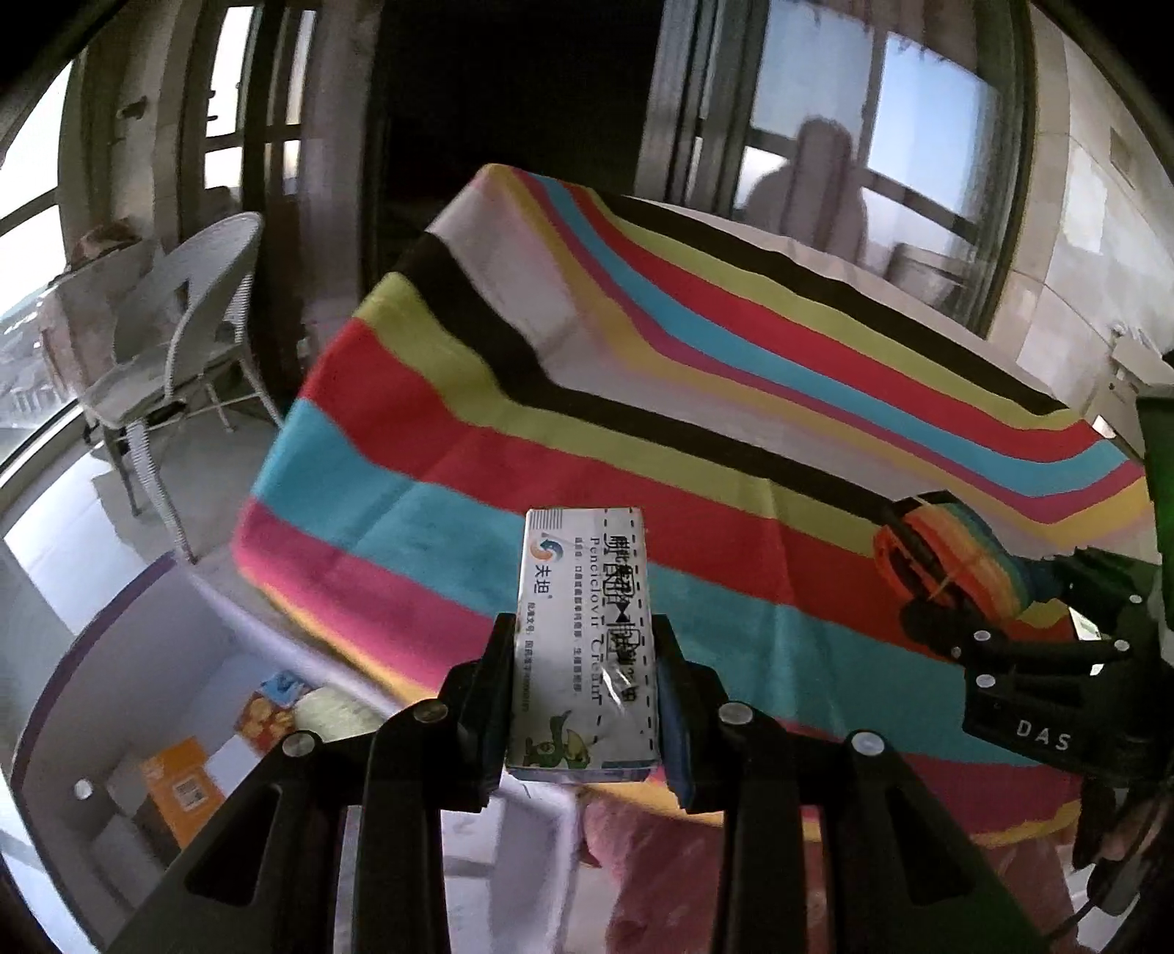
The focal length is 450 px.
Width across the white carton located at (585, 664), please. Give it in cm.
Just about 3.2cm.
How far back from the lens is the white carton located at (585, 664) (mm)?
97mm.
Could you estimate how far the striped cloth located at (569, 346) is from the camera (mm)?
Its depth is about 381mm.
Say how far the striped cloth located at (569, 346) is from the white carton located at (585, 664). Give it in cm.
I'd say 33.4cm.
